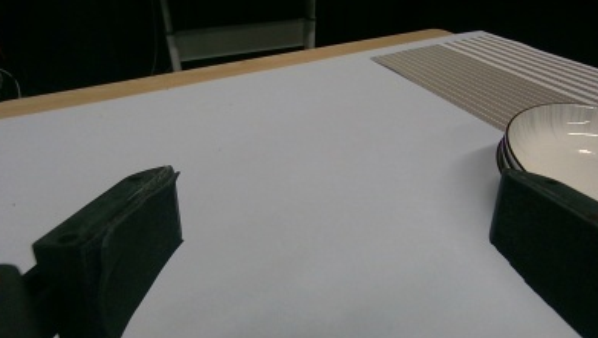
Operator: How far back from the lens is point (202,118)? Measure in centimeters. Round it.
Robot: Approx. 35 cm.
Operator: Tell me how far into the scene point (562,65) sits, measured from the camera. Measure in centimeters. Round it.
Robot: Approx. 50 cm.
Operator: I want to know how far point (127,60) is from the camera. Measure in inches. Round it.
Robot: Approx. 58 in.
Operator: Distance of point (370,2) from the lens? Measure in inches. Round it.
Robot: Approx. 58 in.
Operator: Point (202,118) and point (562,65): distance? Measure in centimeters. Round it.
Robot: Approx. 54 cm.
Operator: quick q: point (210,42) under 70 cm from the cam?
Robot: No.
